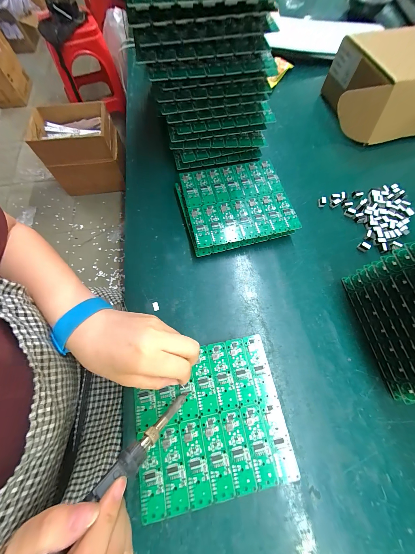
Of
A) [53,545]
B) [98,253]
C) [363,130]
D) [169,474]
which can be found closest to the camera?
[53,545]

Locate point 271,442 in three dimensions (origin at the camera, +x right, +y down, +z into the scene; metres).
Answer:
(0.065, 0.167, 0.208)

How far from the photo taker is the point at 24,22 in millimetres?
1321

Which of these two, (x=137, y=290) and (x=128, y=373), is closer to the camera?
(x=128, y=373)

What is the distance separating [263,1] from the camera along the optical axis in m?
0.203

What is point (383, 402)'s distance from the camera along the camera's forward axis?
0.762 ft

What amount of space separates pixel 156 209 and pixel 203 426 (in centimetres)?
29.4

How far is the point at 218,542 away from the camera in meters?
0.189

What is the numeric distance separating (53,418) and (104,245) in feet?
3.434

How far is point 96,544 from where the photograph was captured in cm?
12.0

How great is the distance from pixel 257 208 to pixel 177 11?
0.693 feet

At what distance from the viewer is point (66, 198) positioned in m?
1.180

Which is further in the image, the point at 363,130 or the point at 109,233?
the point at 109,233

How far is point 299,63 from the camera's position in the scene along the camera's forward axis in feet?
1.634

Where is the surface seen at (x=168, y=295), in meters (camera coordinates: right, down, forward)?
(-0.052, 0.025, 0.274)

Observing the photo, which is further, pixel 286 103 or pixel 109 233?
pixel 109 233

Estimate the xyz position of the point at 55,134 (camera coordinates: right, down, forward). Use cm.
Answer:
(-70.6, -66.0, 95.3)

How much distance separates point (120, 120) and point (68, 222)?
0.733 metres

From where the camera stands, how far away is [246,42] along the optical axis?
239 mm

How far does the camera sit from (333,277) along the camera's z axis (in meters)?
0.288

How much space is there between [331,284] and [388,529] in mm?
245

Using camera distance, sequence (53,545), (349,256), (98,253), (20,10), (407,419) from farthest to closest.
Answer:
(20,10)
(98,253)
(349,256)
(407,419)
(53,545)

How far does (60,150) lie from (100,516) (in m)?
1.298
